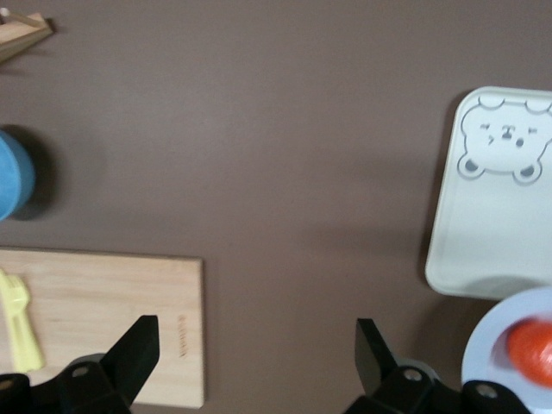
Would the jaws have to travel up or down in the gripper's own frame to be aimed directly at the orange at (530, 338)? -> down
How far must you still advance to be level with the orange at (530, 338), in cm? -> around 25.9 centimeters
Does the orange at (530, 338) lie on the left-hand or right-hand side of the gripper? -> right
